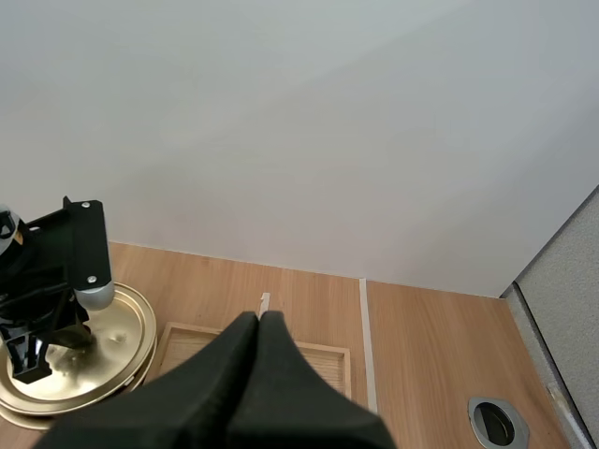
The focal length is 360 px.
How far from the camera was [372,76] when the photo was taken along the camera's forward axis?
0.400m

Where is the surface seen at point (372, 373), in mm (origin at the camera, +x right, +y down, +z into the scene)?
(101, 209, 517)

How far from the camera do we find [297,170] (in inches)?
19.47

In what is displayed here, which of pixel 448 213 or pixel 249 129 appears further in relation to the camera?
pixel 448 213

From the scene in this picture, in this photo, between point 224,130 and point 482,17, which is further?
point 224,130

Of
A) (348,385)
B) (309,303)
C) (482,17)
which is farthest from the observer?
(309,303)

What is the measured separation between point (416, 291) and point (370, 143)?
30.6cm

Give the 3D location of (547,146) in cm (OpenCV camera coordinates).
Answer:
(30.8, -10.2, 45.0)

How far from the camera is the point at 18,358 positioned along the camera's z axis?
30.9 cm

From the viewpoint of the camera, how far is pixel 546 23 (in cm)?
35.7

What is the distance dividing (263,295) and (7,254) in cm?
36.4

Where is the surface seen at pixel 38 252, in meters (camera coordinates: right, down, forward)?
(-0.219, 0.020, 0.299)

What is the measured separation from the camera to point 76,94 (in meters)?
0.437

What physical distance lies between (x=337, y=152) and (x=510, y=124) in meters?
0.210

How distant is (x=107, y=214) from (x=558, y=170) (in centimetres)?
66.0

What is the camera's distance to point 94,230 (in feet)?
1.071

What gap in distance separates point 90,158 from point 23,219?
0.685 feet

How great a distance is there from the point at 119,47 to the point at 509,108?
0.446 meters

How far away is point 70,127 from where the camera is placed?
46.9 cm

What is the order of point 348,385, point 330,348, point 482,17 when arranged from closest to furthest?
point 482,17
point 348,385
point 330,348

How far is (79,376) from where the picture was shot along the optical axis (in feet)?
1.273

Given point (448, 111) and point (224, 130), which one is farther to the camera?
point (224, 130)

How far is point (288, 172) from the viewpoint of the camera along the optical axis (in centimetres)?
49.8
